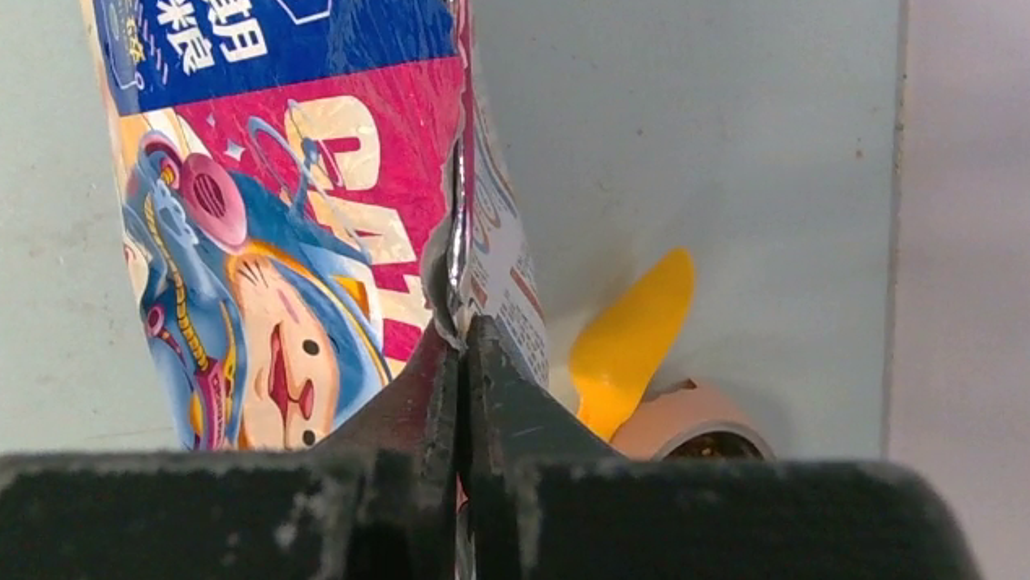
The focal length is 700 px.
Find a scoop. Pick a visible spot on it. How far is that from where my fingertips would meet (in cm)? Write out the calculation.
Where the fingertips would meet: pixel (462, 327), depth: about 14.9 cm
Scoop: pixel (619, 351), depth: about 44.3 cm
Forward = object depth - fingertip depth = 44.3 - 14.9 = 29.4 cm
Right of the fingertips: about 9.8 cm
Down from the fingertips: about 5.1 cm
Total distance = sqrt(forward^2 + right^2 + down^2) = sqrt(29.4^2 + 9.8^2 + 5.1^2) = 31.4 cm
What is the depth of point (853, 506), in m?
0.032
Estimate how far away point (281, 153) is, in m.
0.166
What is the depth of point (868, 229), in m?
0.576
